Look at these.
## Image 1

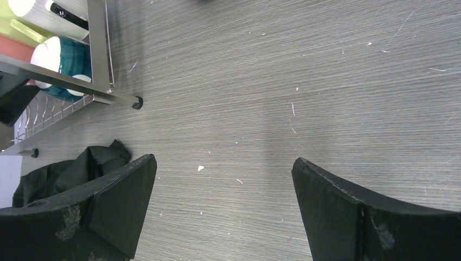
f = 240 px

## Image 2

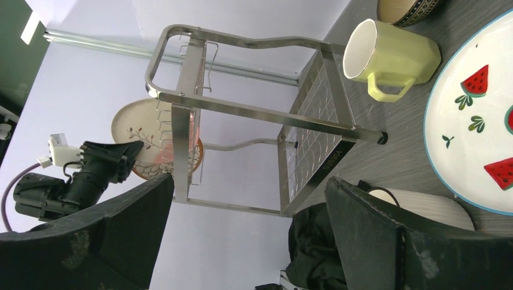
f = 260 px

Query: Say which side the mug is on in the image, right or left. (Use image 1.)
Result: Left.
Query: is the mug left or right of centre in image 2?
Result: Right.
